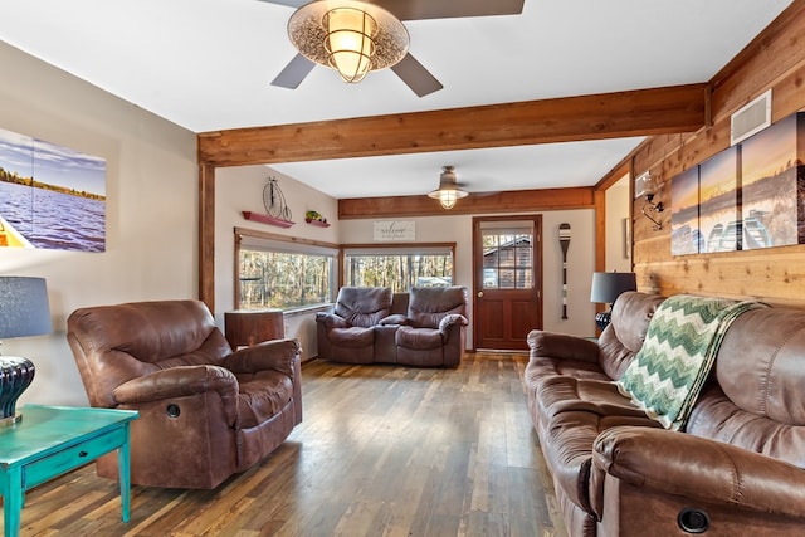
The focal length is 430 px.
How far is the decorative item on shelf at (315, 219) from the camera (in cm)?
588.3
